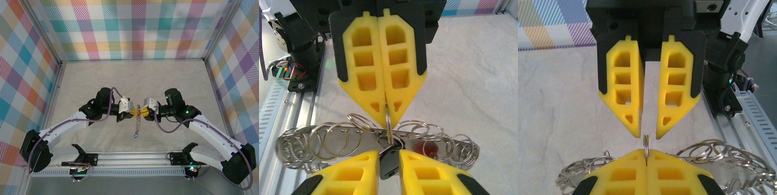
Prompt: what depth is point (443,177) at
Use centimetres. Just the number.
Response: 6.4

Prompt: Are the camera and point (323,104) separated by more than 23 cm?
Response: yes

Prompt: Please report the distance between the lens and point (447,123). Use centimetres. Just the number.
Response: 33.9

